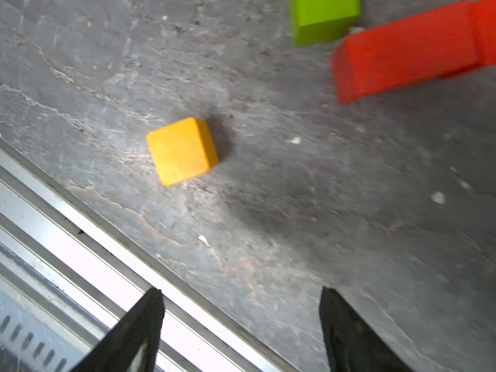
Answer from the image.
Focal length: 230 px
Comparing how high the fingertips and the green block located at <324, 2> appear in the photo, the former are lower.
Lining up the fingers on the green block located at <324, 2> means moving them 3.8 centimetres to the right and 10.5 centimetres up.
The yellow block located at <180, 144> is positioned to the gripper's left.
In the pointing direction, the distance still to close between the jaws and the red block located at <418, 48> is 6.4 centimetres.
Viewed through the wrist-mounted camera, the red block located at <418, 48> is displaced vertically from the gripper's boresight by 8.6 centimetres up.
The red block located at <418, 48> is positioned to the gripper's right.
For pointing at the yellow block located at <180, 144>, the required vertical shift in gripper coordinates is up.
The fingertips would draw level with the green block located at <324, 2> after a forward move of 7.5 centimetres.
